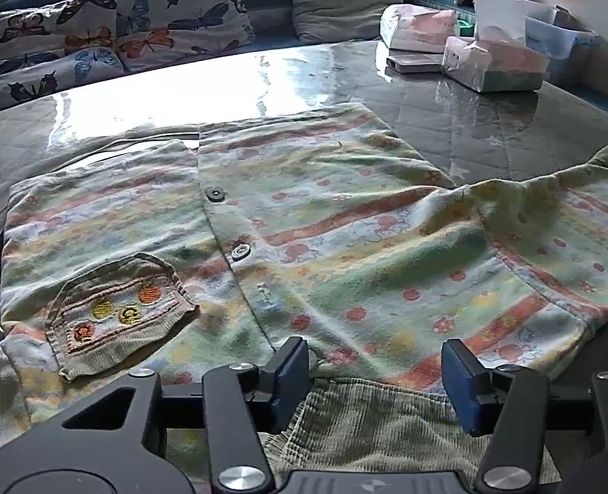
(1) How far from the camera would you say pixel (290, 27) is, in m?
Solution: I'd say 1.984 metres.
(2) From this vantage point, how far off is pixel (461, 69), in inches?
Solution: It's roughly 20.9 inches from the lens.
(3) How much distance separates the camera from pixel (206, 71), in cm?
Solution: That's 54.6 centimetres.
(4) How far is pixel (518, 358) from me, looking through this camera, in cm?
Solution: It's about 19.3 centimetres away.
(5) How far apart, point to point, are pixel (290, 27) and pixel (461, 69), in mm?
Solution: 1686 millimetres or so.
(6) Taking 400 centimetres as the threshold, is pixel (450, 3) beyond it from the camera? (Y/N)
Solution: N
